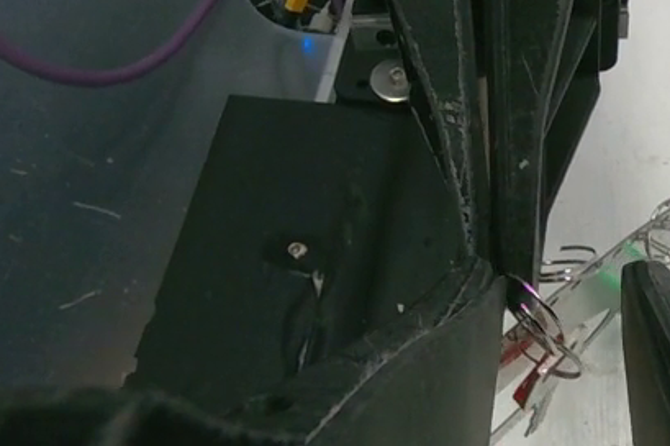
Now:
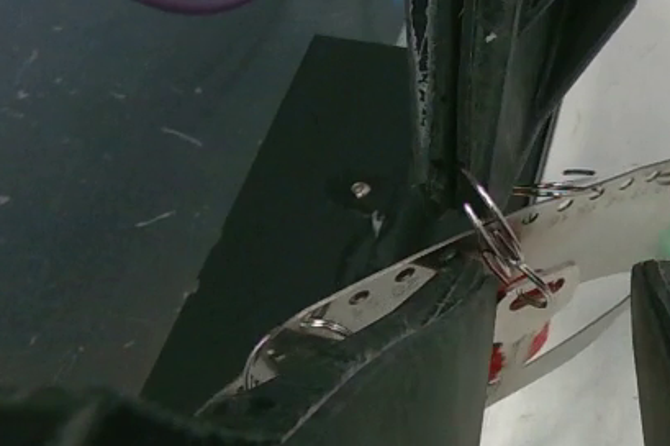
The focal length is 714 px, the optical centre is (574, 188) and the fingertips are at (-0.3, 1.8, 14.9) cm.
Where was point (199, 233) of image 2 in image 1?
[130, 310]
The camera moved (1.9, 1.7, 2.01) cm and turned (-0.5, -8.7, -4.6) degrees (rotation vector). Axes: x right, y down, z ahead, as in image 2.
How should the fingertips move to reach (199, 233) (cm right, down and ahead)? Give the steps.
Match in image 1: (130, 310)
Lens distortion: small
Corrected for the turn = (130, 310) rotated by (0.5, 8.7, 4.6) degrees = (261, 265)
Disparity in x = 261 − 199 = 62 px
Pixels from centre = 261 − 574 = -313 px
Depth = (focal length × move right − pixels from centre × move ahead) / disparity = (714 × 1.9 − (-313) × 2.01) / 62 = (1356.6 − (-629.13)) / 62 = 1985.73 / 62 = 32.0 cm
Right of the camera ≈ -17.0 cm
Down from the camera ≈ 2.0 cm
From the fingertips = (right, down, depth) − fingertips = (-17.0, 2.0, 32.0) − (-0.3, 1.8, 14.9) = (-16.7, 0.2, 17.1) cm
Between the fingers? no
